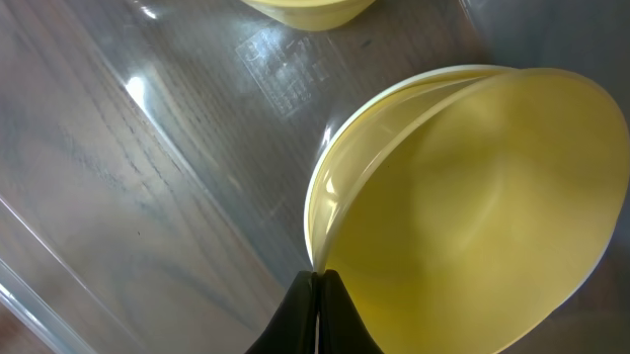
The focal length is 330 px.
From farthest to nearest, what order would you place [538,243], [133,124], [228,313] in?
[228,313] > [133,124] > [538,243]

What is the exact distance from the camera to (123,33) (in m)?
0.159

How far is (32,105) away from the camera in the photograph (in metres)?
0.171

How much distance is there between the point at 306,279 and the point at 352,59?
113mm

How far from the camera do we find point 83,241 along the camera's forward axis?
7.62 inches

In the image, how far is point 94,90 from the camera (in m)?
0.167

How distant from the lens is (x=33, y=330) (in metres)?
0.214

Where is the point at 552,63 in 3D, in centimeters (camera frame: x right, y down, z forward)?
(11.6, -5.5, 15.9)

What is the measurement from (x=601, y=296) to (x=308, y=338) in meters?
0.222

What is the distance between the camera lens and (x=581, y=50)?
0.514 ft

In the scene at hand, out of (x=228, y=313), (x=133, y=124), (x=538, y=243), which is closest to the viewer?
(x=538, y=243)

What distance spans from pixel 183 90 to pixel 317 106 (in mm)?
68

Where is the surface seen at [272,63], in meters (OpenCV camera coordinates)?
(-0.021, -0.056, 0.161)

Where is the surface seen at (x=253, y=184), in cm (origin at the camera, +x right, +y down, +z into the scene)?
(-3.3, 0.4, 17.9)

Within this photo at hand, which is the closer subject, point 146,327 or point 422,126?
point 422,126

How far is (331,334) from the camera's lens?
0.063 meters

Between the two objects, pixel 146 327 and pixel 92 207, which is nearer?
pixel 92 207

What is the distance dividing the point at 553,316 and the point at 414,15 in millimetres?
198

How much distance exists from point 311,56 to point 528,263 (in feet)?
0.461

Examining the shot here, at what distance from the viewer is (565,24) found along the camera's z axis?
0.503 feet

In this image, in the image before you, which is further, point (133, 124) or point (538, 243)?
point (133, 124)

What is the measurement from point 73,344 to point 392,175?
0.772ft

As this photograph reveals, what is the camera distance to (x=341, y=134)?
0.542 feet
